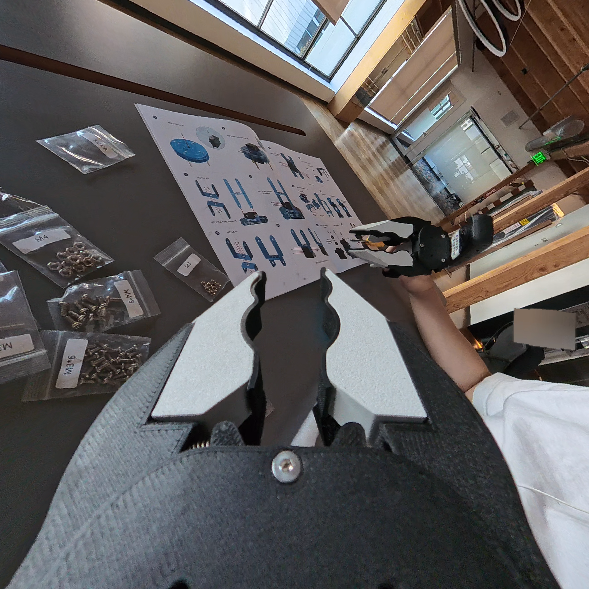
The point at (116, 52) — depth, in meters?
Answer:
0.320 meters
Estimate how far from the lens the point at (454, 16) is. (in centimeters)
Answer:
468.5 centimeters
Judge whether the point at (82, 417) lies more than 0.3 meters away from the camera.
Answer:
no
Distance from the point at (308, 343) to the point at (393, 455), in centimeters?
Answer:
24.4 centimeters
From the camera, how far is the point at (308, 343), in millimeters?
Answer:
294 millimeters
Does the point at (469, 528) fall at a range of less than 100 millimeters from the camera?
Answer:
yes
